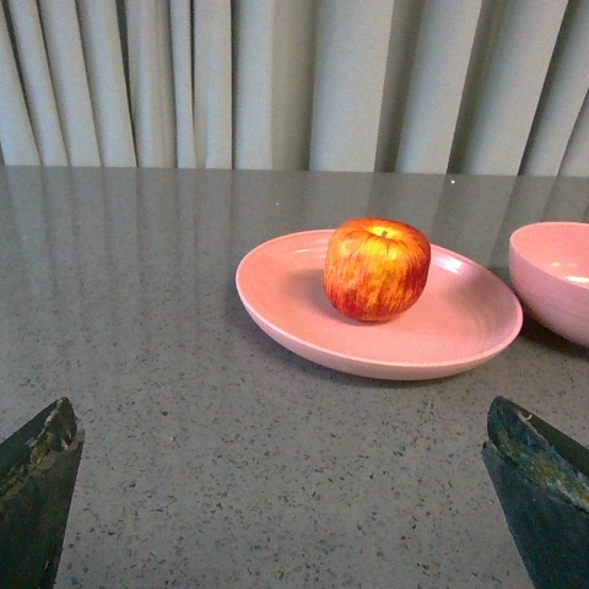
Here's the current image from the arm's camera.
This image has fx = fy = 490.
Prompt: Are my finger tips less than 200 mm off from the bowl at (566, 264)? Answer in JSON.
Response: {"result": false}

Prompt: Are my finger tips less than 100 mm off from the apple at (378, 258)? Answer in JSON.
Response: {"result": false}

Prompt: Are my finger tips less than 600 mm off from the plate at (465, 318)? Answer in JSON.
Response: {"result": true}

